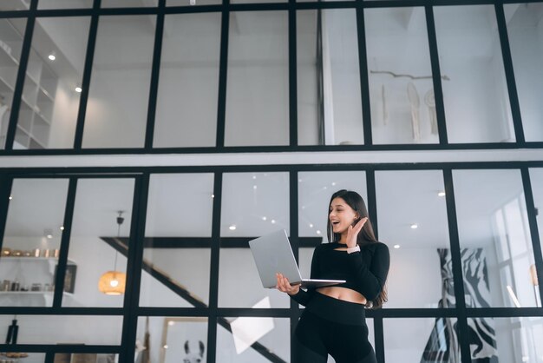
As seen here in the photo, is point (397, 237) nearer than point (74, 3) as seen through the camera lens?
Yes

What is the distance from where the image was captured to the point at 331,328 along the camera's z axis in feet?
7.40

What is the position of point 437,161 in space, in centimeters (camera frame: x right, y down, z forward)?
(111, -14, 361)

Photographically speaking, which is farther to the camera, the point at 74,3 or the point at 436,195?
the point at 74,3

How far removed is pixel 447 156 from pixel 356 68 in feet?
2.96

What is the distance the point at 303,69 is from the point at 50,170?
192cm

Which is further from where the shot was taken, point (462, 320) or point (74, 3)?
point (74, 3)

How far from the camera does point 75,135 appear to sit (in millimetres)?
3840

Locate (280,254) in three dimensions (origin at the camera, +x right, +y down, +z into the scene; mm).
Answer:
(39, 313, 2307)

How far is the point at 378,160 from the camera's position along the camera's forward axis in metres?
3.61

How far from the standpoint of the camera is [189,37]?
4066 millimetres

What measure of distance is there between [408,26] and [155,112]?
1.95 metres

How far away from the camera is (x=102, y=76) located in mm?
3988

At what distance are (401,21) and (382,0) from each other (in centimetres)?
23

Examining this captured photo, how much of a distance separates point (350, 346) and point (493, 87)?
2.39 meters

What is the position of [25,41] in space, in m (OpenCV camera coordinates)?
(-1.87, -1.06, 4.11)

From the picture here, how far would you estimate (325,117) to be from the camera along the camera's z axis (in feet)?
12.3

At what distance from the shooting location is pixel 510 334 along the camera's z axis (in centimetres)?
326

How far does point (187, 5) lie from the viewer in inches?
163

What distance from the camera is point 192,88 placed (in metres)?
3.93

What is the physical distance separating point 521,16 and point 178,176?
274 centimetres
